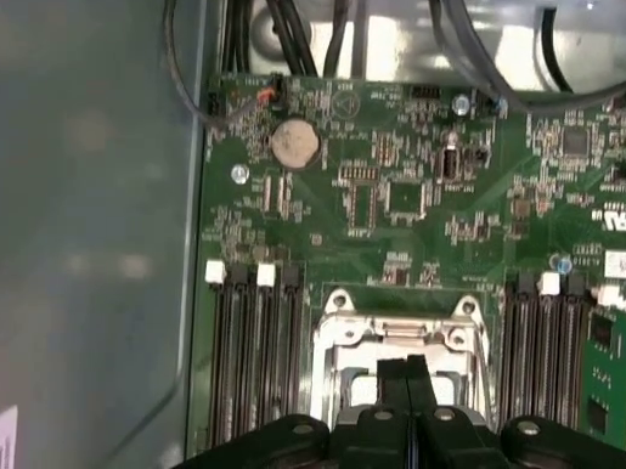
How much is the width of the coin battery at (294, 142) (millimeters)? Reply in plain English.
The width across the coin battery at (294, 142) works out to 20 millimeters.

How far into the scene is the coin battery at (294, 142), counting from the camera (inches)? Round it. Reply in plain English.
The distance from the camera to the coin battery at (294, 142) is 8 inches.

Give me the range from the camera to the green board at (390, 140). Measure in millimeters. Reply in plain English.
The range from the camera to the green board at (390, 140) is 211 millimeters.

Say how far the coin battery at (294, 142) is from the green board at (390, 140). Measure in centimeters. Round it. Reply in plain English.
The coin battery at (294, 142) and the green board at (390, 140) sit about 4 centimeters from each other.

